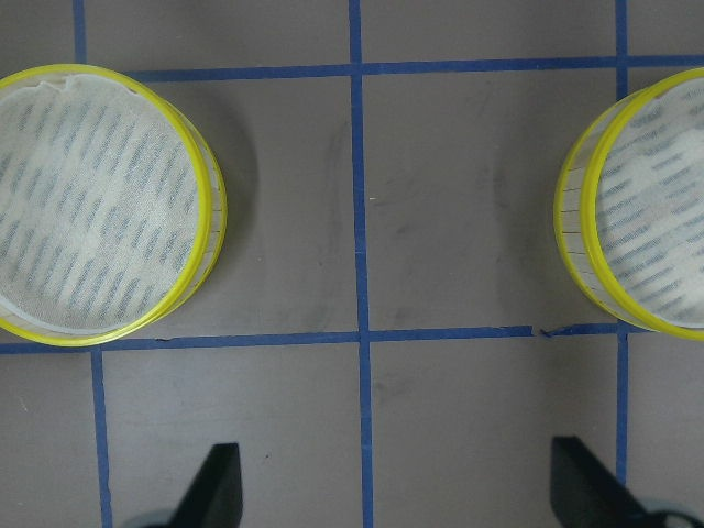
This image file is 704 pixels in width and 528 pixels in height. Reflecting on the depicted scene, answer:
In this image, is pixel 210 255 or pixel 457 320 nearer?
pixel 210 255

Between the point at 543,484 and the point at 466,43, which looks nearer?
the point at 466,43

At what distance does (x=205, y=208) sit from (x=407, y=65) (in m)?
0.216

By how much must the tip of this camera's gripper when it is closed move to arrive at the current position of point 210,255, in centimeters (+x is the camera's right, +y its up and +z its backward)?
(-13.2, 6.4, -25.6)

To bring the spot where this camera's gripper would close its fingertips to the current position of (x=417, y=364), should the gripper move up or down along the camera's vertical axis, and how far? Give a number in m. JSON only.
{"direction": "down", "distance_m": 0.035}

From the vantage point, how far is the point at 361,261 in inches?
18.00

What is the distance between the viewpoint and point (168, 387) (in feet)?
1.520

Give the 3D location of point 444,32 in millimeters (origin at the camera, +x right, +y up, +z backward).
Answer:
(75, 199, -444)

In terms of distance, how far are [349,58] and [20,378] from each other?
0.414m

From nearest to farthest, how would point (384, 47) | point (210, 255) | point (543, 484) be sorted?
point (210, 255), point (384, 47), point (543, 484)

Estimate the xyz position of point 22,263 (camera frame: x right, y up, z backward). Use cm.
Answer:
(-28.4, -0.2, -42.7)

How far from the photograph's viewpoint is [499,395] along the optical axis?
0.467 m

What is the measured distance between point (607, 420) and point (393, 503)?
0.213 m

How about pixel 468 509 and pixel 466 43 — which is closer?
pixel 466 43

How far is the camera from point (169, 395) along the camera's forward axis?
1.522ft

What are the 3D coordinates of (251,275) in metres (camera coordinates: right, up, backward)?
(-0.096, -0.013, -0.457)

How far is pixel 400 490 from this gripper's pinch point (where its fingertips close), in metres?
0.349

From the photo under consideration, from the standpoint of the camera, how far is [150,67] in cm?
44.3

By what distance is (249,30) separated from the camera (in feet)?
1.449

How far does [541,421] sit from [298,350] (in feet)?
0.766

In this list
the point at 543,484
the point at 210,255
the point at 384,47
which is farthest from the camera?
the point at 543,484

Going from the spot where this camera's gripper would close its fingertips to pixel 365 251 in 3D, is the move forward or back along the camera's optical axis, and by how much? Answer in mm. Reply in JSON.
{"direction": "forward", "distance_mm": 297}

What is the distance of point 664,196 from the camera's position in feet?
1.443

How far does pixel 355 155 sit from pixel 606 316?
0.889ft

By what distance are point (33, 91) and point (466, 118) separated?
35.8 centimetres

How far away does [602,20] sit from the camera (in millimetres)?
445

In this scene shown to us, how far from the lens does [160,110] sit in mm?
387
